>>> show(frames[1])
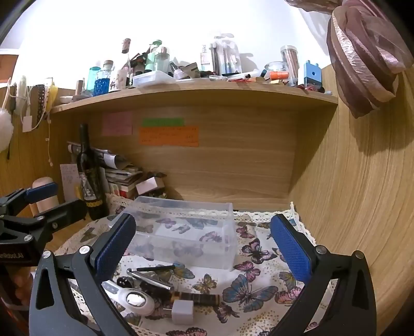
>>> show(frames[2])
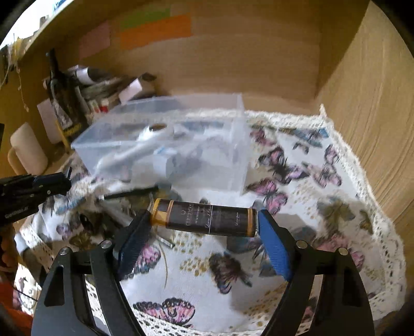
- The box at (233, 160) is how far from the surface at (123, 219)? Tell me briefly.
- About 129 mm.
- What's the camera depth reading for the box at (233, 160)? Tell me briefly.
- 161 mm or so.
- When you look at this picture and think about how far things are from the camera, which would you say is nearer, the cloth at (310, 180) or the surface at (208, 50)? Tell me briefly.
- Closer: the cloth at (310, 180)
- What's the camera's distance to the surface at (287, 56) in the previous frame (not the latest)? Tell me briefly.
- Approximately 321 mm.
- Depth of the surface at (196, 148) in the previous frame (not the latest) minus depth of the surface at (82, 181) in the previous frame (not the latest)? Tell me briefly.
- Roughly 139 mm.
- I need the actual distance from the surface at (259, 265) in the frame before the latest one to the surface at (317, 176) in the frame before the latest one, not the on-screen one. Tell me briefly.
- roughly 246 mm
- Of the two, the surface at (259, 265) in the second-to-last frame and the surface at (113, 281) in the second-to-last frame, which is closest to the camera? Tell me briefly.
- The surface at (113, 281) in the second-to-last frame, I think.
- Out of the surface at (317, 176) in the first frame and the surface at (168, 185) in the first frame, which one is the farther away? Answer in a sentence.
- It's the surface at (168, 185) in the first frame.
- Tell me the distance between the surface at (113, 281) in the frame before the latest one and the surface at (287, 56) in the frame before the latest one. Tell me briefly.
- Close to 684 mm.
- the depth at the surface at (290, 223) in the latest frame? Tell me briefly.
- Maybe 153 mm.
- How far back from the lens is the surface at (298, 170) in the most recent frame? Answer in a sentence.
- That's 213 mm.
